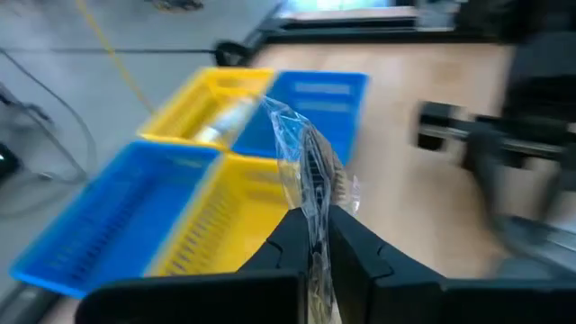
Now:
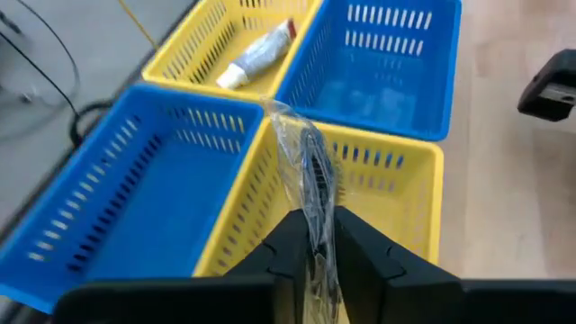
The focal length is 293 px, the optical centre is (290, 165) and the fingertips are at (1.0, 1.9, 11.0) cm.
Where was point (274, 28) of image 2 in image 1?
[244, 101]
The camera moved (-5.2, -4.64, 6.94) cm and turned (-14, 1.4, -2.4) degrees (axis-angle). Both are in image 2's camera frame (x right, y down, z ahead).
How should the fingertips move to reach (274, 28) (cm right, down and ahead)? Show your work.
In image 1: (244, 101)
Lens distortion: small
Corrected for the turn = (244, 101) rotated by (14, -1.4, 2.4) degrees = (237, 17)
Parallax in x = 237 - 274 = -37 px
Pixels from centre = 237 - 290 = -53 px
Depth = (focal length * move right - pixels from centre * move ahead) / parallax = (293 * (-5.2) - (-53) * 6.94) / (-37) = (-1523.6 - (-367.82)) / (-37) = -1155.78 / (-37) = 31.2 cm
Right of the camera = (x - centre x) * depth / focal length = (274 - 290) * 31.2 / 293 = -1.7 cm
Down from the camera = (y - centre y) * depth / focal length = (28 - 165) * 31.2 / 293 = -14.6 cm
From the fingertips = (right, down, depth) - fingertips = (-1.7, -14.6, 31.2) - (1.0, 1.9, 11.0) = (-2.7, -16.5, 20.2) cm
Between the fingers? no
